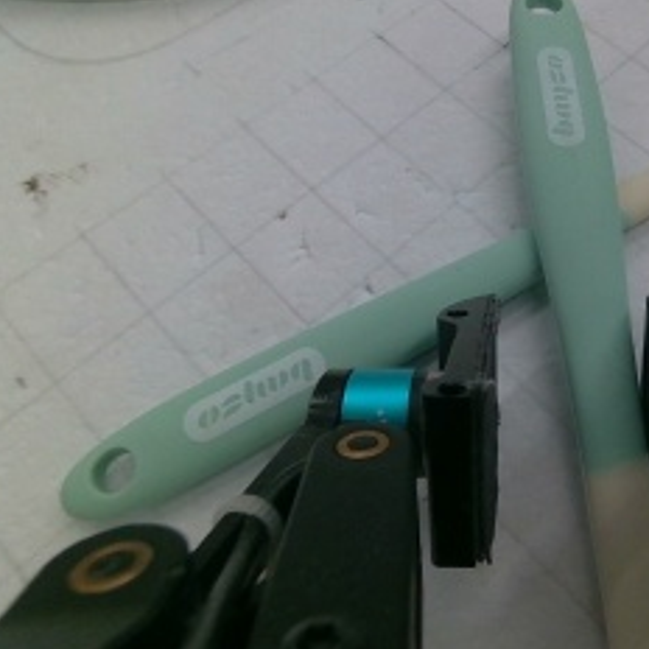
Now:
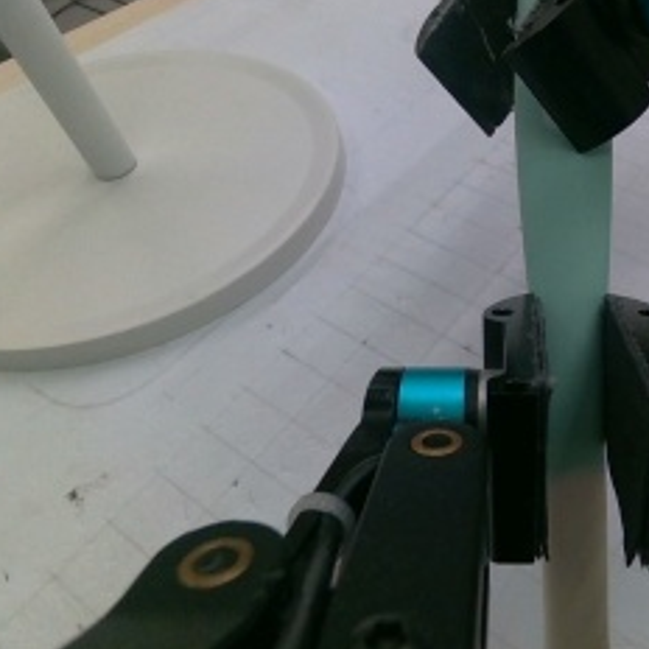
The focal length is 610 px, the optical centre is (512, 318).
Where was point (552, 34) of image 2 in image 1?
moved
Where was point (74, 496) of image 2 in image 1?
[33, 186]
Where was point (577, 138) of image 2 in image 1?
moved
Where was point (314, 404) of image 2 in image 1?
[418, 121]
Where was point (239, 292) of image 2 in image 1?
out of view
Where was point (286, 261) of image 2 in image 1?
out of view
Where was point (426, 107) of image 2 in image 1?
out of view
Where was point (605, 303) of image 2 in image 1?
on the gripper
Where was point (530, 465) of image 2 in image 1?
on the gripper
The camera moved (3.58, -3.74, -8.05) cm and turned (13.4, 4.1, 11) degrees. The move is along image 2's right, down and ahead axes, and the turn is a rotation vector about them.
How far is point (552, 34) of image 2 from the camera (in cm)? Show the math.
Same point in image 1: it moved, so can't triangulate
Estimated depth ≈ 10.2 cm
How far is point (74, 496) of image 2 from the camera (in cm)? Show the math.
Same point in image 1: (33, 186)
Lens distortion: small
Without the rotation = (33, 186) rotated by (-13.4, -4.1, -11) degrees = (-42, 429)
Parallax in x = -42 - 74 = -116 px
Pixels from centre = -42 - 512 = -554 px
Depth = (focal length · move right - pixels from centre · move ahead) / parallax = (610 · 3.58 - (-554) · (-8.05)) / (-116) = (2183.8 - 4459.7) / (-116) = -2275.9 / (-116) = 19.6 cm
